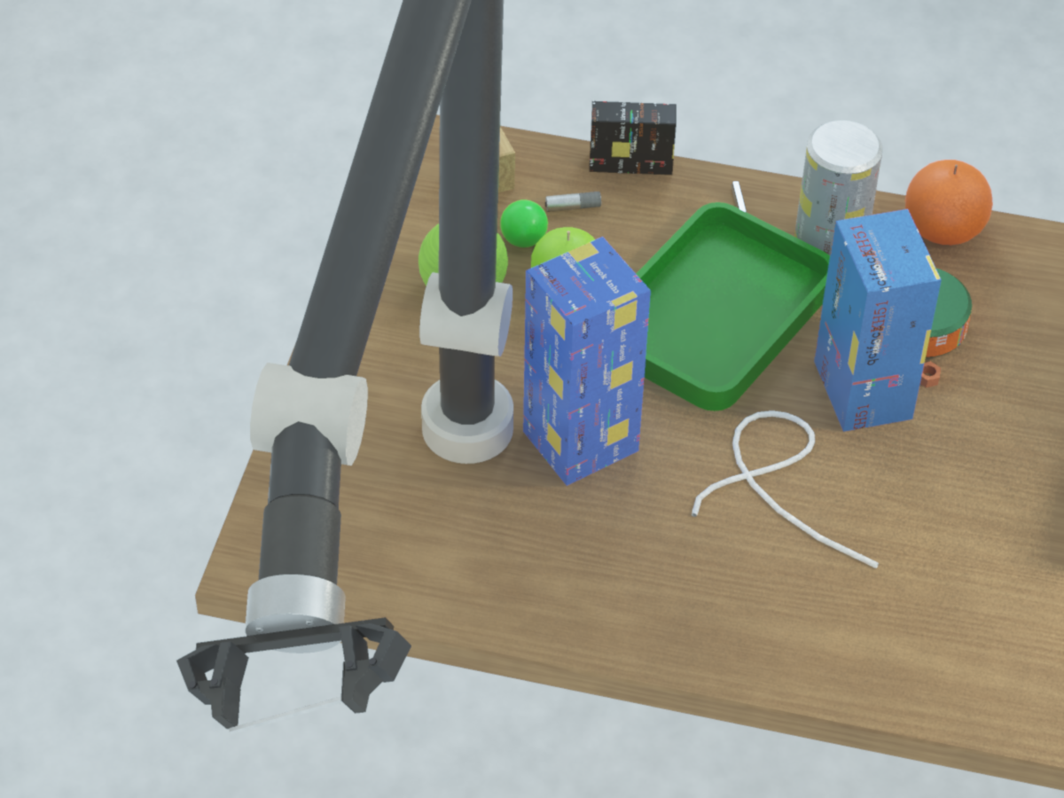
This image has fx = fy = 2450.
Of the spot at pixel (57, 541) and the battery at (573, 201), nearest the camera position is the battery at (573, 201).
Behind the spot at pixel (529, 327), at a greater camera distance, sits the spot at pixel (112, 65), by 1.5 m.
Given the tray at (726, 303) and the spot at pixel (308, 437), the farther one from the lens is the tray at (726, 303).
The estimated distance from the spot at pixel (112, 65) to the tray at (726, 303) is 1.5 m.
